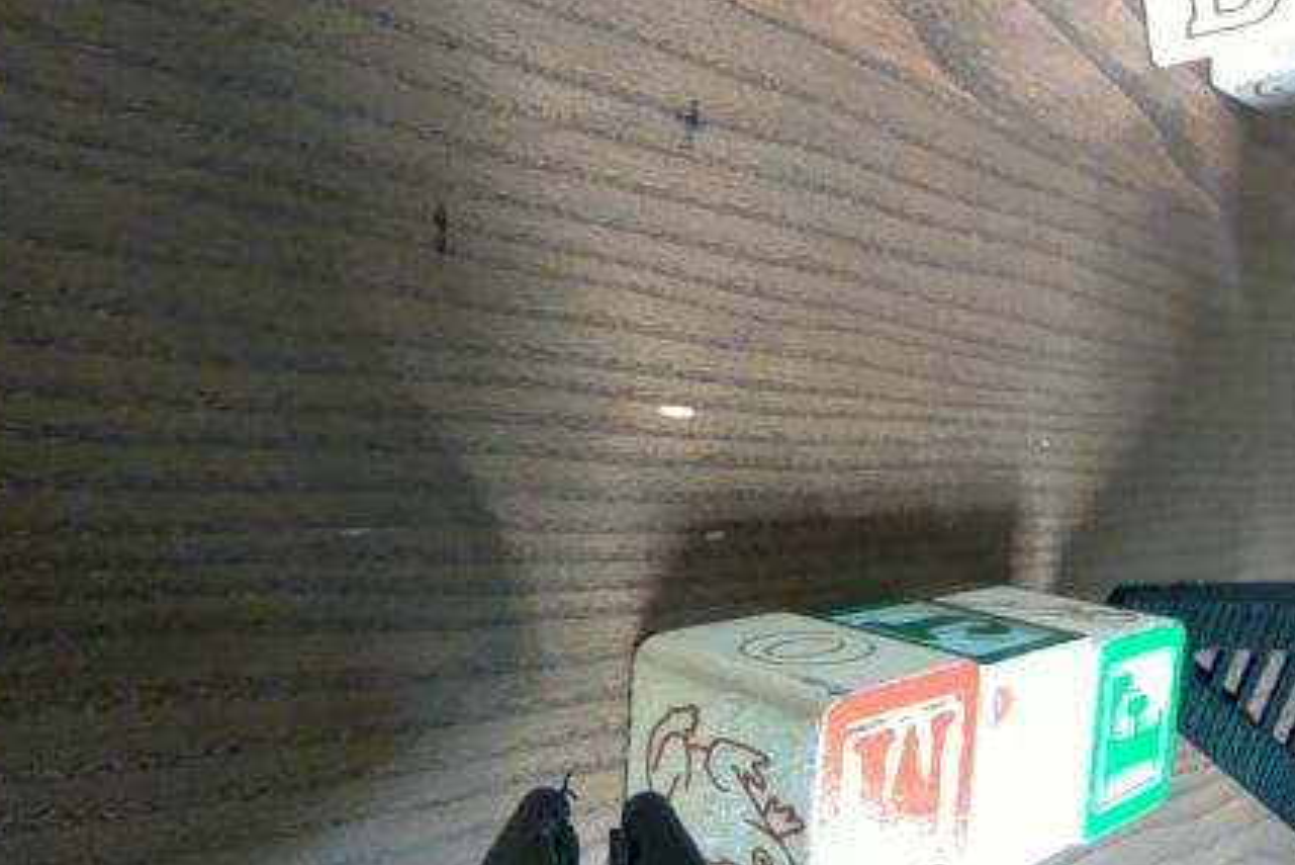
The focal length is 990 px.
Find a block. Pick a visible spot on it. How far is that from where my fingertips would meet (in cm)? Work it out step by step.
Where the fingertips would meet: pixel (585, 845), depth ≈ 9.5 cm
Block: pixel (802, 717), depth ≈ 10.2 cm
Forward = object depth − fingertip depth = 10.2 − 9.5 = 0.7 cm
Right of the fingertips ≈ 2.2 cm
Down from the fingertips ≈ -1.1 cm
Total distance = √(forward² + right² + down²) = √(0.7² + 2.2² + (-1.1)²) = 2.6 cm
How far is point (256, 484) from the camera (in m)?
0.092
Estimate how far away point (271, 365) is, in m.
0.091
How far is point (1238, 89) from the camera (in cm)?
21.2
